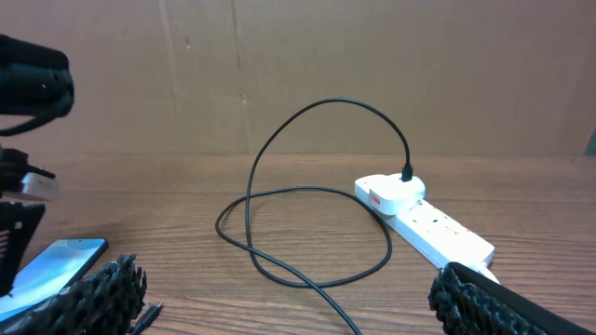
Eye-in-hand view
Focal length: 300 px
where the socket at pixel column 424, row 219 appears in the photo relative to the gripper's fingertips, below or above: above
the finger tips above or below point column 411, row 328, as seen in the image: above
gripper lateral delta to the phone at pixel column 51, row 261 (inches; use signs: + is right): -11.7
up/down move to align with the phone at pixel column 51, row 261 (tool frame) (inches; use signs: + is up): -7.2
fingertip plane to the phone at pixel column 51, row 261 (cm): 20.9
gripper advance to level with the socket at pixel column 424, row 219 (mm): 242
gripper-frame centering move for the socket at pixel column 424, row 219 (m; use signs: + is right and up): (0.158, -0.143)
